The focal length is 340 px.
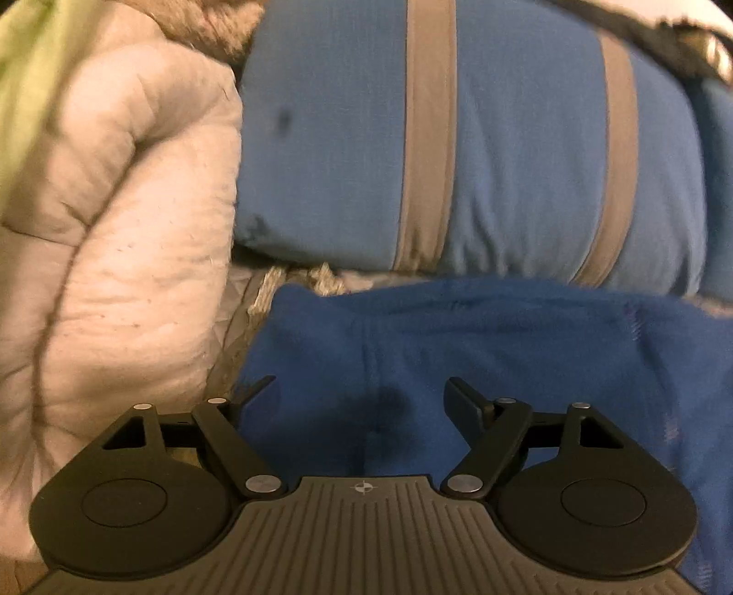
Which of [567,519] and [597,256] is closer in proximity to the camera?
[567,519]

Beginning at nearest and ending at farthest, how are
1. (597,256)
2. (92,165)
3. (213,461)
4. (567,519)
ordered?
(567,519), (213,461), (92,165), (597,256)

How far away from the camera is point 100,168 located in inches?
5.95

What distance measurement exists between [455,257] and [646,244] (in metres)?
0.239

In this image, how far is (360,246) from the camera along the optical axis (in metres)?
0.307

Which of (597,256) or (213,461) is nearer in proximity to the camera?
(213,461)

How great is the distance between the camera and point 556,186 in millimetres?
273

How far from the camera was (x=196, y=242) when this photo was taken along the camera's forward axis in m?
0.220

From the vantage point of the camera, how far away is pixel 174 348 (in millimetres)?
207

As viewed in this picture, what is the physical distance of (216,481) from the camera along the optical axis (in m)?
0.058

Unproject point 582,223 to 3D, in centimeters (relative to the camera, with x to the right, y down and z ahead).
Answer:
(22.2, -8.4, 28.7)

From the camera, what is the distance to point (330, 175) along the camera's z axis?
272 mm

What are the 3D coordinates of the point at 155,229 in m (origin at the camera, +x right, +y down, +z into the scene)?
(-0.137, -0.050, 0.188)

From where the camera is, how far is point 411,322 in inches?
8.77

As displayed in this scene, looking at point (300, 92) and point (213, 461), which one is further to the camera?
point (300, 92)

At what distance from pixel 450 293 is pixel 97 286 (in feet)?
0.766

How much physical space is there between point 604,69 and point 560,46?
0.058m

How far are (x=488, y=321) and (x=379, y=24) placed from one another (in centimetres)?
26.5

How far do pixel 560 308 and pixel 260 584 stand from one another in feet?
0.788

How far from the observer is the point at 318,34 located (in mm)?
223

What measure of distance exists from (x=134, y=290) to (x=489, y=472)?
0.687 ft

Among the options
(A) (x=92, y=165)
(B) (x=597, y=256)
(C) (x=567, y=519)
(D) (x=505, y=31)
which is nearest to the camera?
(C) (x=567, y=519)

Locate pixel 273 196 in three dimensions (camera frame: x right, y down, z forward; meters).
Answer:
(-0.079, -0.095, 0.277)
